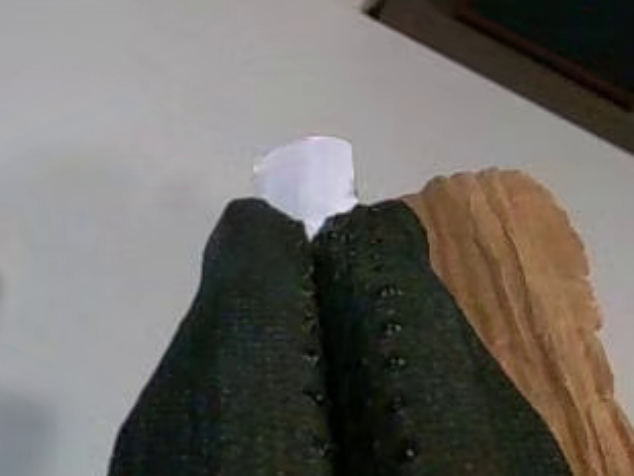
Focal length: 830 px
Depth reading at the point at column 119, row 240?
a: 45 centimetres b: 30 centimetres c: 20 centimetres
b

Can you tell me whether the point at column 528, row 146 or the point at column 252, row 360 is closer to the camera?
a: the point at column 528, row 146 b: the point at column 252, row 360
b

Along the viewing direction, how far away is the point at column 346, row 360?
a: 7 centimetres b: 16 centimetres c: 3 centimetres
a

The point at column 585, row 148 — depth?
a: 53 centimetres b: 88 centimetres
a

Tell me how far into the scene the point at column 369, row 291 sits, measured from the camera.
a: 8 centimetres b: 15 centimetres
a

3 centimetres: is the point at column 242, row 358 farther than that from the camera?
a: No b: Yes
b

